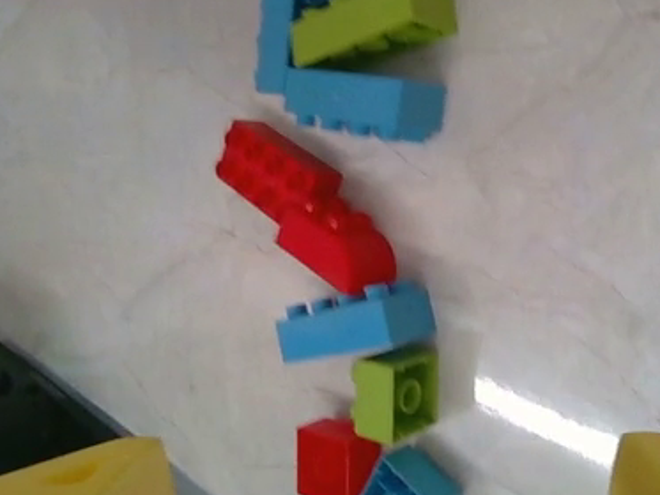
Relative to the gripper, is the red lego @ (337, 458) on the right or the left in this photo?
Left.
Would the blue brick @ (391, 317) remain out of reach after the fingertips travel 0.4 meters straight toward it? (Y/N)
N.
Is the green brick @ (395, 382) at a distance of more than 0.1 meters from the gripper's fingertips, in a straight line? (Y/N)
Y.
The green brick @ (395, 382) doesn't move. Which direction in the frame, up or down, does the red lego @ (337, 458) have to travel to reach it?
Up.
Does a forward move of 0.3 meters take the gripper's fingertips past the red lego @ (337, 458)? (Y/N)
Y.
